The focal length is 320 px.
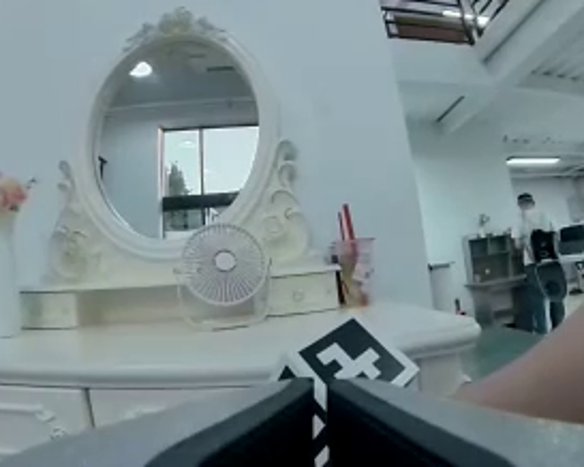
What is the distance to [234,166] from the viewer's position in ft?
2.789

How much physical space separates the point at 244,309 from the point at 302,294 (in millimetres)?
134

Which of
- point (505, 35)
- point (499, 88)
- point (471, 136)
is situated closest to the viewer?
point (505, 35)

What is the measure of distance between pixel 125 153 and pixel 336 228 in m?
0.606

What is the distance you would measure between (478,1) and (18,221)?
431.2 cm

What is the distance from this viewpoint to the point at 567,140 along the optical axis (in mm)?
4030

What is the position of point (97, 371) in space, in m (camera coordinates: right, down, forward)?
(-0.230, 0.162, 0.339)

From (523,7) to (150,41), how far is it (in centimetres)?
285.7

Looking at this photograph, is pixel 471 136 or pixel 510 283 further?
pixel 471 136

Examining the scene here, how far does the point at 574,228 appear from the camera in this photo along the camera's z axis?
4013 millimetres

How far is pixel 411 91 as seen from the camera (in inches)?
112.74

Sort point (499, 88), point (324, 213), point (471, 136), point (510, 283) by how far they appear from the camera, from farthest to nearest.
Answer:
point (471, 136), point (510, 283), point (499, 88), point (324, 213)

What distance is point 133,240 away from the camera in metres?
0.746

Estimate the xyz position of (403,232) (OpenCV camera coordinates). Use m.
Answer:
(0.295, -0.002, 0.827)

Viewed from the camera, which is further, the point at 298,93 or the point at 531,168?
the point at 531,168

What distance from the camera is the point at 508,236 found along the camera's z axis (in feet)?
11.830

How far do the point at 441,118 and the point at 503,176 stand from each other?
120.0 cm

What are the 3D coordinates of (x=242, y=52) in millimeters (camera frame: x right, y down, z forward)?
(-144, -503, 828)

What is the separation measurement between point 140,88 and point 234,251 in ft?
2.049

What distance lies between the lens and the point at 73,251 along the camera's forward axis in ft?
2.389

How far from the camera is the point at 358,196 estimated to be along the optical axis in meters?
0.828

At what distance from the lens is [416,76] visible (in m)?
2.587

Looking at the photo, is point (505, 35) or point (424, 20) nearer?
point (505, 35)
